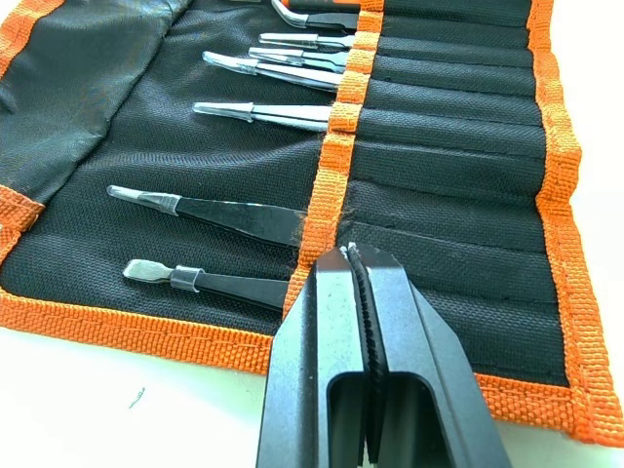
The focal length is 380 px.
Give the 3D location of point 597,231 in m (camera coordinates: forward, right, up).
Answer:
(0.104, 0.079, 0.000)

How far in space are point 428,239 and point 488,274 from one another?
1.8 cm

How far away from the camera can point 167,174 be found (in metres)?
0.122

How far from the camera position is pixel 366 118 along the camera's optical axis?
5.00 inches

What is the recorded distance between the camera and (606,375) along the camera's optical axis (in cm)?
8.4

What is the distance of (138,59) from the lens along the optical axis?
0.518 ft

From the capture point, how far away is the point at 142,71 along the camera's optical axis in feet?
0.514

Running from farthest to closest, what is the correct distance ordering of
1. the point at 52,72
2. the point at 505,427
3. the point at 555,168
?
the point at 52,72 > the point at 555,168 > the point at 505,427

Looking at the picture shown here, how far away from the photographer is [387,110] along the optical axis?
0.131 m

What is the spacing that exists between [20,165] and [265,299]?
9.8 cm

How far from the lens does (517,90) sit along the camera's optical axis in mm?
126

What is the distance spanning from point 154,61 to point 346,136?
0.098m

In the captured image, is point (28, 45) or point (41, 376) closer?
point (41, 376)

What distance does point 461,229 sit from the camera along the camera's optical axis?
0.107 meters

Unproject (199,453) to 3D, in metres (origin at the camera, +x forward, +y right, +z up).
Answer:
(0.087, -0.026, -0.051)

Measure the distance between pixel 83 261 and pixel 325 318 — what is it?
8.3cm

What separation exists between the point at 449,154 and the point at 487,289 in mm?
39

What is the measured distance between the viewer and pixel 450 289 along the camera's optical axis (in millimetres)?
97

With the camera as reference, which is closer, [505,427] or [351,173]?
[505,427]

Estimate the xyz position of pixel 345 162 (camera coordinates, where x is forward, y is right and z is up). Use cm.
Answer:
(11.9, 1.0, 2.2)

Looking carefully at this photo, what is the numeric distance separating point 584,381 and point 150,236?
0.118m

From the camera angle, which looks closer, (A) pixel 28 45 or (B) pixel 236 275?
(B) pixel 236 275

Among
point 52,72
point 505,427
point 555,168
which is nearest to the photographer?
point 505,427
